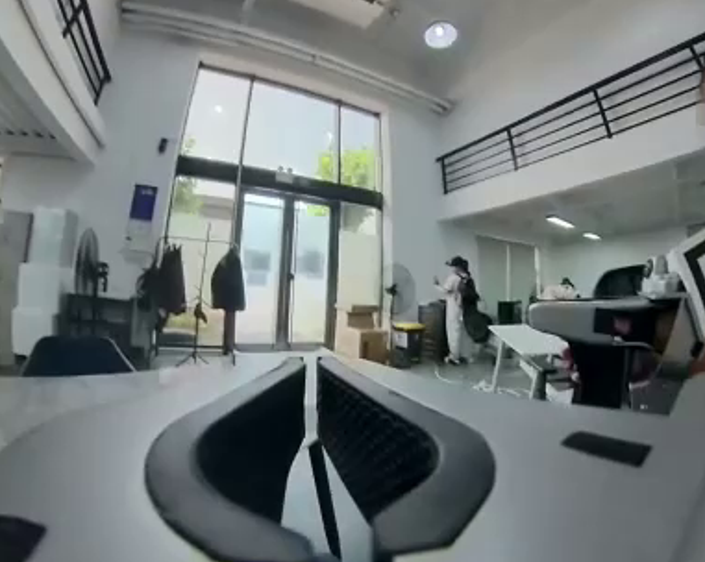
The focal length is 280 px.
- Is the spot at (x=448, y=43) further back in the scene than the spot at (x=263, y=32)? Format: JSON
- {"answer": true}
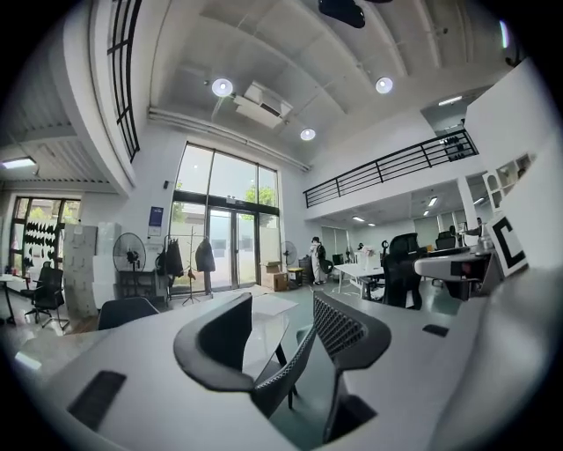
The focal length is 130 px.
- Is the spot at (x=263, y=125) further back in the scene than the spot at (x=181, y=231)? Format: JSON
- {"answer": true}
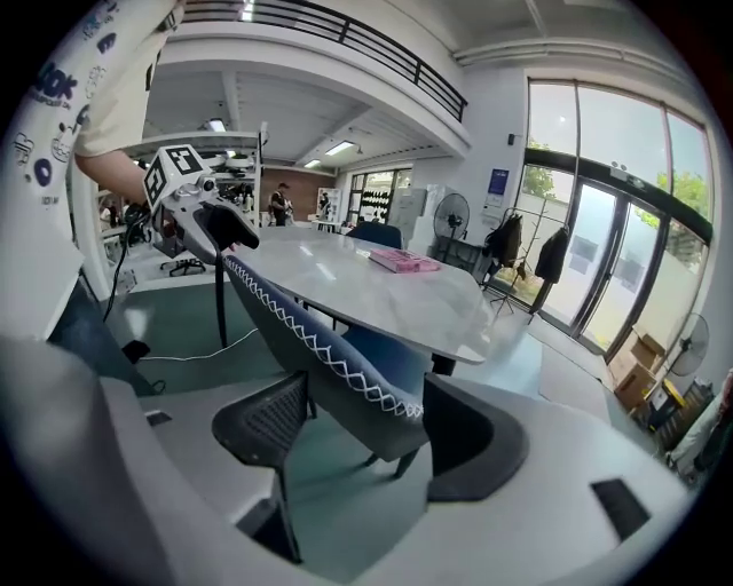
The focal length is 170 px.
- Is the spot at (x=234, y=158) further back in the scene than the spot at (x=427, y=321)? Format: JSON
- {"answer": true}
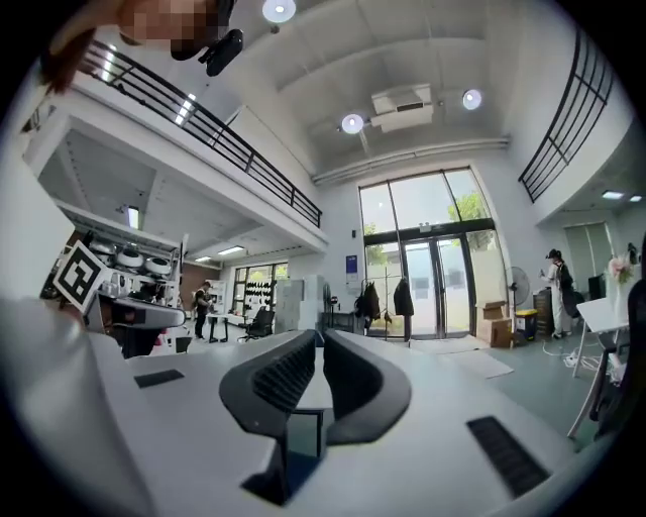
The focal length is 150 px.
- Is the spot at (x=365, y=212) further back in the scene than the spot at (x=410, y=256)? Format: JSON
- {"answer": true}
